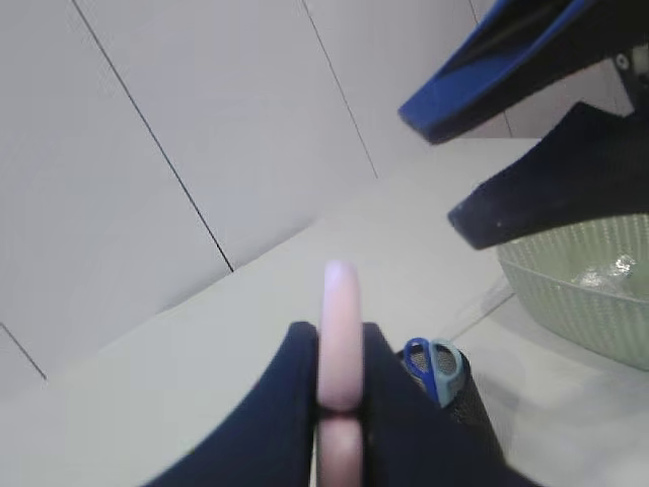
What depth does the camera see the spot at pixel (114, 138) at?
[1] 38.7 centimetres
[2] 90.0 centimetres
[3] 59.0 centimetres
2
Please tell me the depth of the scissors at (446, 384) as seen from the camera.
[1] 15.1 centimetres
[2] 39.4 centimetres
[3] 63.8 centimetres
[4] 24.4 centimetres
2
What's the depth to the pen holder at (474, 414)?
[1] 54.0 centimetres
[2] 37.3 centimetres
2
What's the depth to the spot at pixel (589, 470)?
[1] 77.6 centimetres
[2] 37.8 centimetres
2
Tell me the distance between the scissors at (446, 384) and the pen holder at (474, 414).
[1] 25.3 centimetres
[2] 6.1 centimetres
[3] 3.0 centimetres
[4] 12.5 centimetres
3
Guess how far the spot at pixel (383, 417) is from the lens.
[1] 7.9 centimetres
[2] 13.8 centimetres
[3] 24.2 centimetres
1
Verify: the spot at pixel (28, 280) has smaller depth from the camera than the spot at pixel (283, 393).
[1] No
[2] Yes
1
